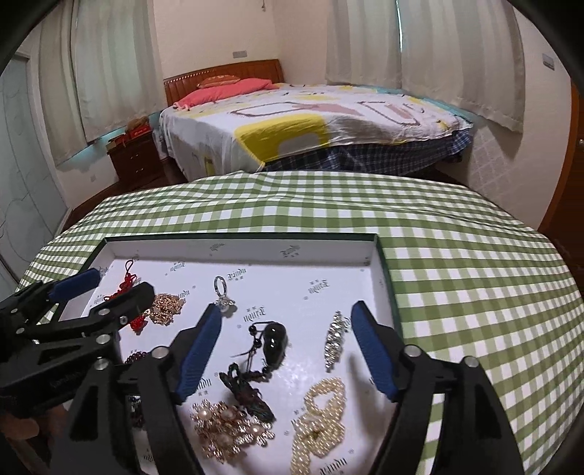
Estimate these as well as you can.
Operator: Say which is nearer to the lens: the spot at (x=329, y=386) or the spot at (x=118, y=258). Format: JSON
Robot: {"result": "spot at (x=329, y=386)"}
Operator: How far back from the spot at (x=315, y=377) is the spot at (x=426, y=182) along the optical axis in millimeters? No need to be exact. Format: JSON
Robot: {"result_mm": 225}
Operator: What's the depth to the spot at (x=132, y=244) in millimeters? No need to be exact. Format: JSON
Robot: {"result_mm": 228}
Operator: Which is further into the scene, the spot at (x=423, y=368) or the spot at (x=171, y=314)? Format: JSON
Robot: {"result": "spot at (x=171, y=314)"}
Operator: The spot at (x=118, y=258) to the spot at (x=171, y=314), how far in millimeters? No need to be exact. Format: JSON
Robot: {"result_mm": 148}
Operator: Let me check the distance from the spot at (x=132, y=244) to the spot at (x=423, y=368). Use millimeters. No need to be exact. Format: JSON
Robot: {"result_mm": 294}
